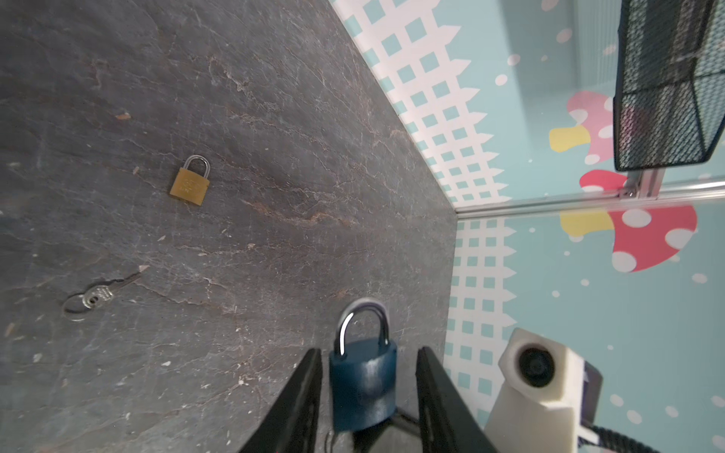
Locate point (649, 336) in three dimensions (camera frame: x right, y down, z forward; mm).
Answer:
(554, 217, 496)

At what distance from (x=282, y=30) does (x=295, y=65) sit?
4.0 cm

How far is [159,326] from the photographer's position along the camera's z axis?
0.674 ft

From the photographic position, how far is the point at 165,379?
0.676 ft

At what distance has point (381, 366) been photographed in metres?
0.09

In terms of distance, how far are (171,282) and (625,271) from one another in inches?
32.19

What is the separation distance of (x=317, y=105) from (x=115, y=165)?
23.9 centimetres

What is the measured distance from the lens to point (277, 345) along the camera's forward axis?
0.937 feet

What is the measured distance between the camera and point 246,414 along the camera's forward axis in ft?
0.83

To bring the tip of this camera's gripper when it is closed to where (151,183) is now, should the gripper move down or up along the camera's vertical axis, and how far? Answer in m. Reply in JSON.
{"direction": "up", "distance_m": 0.078}

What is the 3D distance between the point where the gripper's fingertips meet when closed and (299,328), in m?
0.24

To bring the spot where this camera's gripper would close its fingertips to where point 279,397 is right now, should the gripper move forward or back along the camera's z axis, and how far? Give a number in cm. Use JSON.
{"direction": "back", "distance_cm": 2.4}

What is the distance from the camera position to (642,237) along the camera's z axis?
22.43 inches

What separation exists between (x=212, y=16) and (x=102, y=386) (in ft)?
1.03

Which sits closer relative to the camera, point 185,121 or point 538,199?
point 185,121

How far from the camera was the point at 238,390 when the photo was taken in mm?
249

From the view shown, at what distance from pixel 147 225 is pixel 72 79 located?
0.10 meters

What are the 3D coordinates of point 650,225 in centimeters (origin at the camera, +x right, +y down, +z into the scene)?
(64.0, 1.5, 57.1)

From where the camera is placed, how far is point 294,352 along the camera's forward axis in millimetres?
302

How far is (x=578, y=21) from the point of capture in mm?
385

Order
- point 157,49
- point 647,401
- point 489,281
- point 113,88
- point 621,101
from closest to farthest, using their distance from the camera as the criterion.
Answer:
1. point 113,88
2. point 157,49
3. point 621,101
4. point 647,401
5. point 489,281

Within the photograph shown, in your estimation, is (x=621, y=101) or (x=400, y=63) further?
(x=400, y=63)

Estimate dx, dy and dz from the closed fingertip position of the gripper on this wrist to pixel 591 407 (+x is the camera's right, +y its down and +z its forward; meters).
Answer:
(0.123, 0.045, 0.043)

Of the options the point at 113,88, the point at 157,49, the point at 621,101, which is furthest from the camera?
the point at 621,101

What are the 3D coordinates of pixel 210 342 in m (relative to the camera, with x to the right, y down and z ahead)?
(-0.145, 0.107, 0.233)

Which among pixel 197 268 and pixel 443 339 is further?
pixel 443 339

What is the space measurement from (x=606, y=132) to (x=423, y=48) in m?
0.41
